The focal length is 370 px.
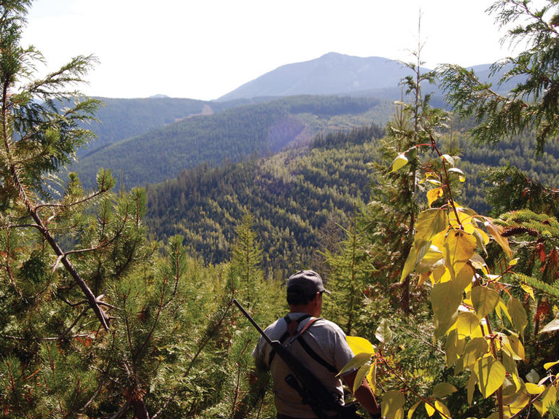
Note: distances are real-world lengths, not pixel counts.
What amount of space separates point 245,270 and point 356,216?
11.4 ft

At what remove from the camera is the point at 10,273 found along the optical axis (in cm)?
301

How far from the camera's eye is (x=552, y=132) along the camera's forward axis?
18.6 ft

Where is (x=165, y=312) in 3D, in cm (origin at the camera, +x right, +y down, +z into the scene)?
(-91, 82, 286)

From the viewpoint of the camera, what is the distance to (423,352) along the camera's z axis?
3.08 metres

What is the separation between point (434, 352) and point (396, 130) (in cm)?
657

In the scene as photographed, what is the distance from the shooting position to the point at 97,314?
338 centimetres

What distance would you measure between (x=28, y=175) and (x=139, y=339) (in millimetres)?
2182

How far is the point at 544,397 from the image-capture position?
3.92ft

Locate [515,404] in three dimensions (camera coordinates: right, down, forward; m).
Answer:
(0.73, 0.60, 1.19)

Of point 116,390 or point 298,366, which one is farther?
point 116,390

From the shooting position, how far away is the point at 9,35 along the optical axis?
287cm

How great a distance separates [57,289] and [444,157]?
4041 mm

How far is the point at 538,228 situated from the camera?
185 centimetres

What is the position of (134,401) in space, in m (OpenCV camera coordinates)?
(-1.20, 1.59, 2.97)

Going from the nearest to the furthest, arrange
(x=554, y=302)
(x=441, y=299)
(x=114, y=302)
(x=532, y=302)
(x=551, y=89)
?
1. (x=441, y=299)
2. (x=554, y=302)
3. (x=114, y=302)
4. (x=532, y=302)
5. (x=551, y=89)

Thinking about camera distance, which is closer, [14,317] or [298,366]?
[298,366]

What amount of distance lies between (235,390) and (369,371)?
2190mm

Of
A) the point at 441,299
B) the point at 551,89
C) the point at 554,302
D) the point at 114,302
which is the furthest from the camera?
the point at 551,89

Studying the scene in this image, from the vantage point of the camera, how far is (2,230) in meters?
2.82

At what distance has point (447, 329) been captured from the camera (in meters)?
0.86

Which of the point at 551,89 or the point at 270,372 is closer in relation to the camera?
the point at 270,372

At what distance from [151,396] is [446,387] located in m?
2.99
